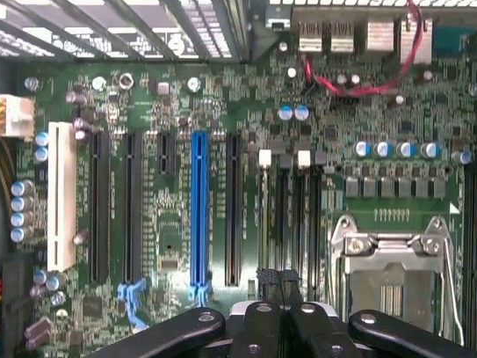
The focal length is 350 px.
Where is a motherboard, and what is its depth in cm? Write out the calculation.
Position in the image: (212, 175)
Edges: (22, 203), (472, 187)
Size in pixels = sqrt((472 - 22)^2 + (203 - 187)^2) = 450 px
Actual size ≈ 27.3 cm
Depth = focal length * actual size / size in pixels = 350 * 27.3 / 450 = 21.2 cm
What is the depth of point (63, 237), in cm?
20.2
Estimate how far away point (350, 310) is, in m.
0.209
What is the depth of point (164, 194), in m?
0.214
